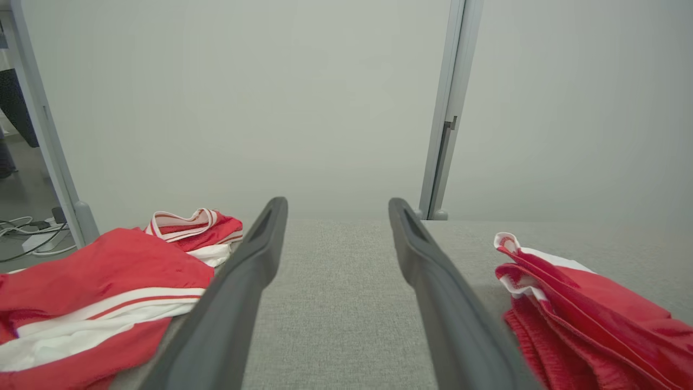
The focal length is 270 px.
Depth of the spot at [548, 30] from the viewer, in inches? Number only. 22.9
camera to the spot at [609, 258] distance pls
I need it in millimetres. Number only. 354
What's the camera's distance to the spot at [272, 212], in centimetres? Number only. 9.3
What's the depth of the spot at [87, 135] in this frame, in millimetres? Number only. 653
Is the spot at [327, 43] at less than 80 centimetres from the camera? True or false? true
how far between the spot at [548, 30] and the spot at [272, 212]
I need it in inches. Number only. 30.9
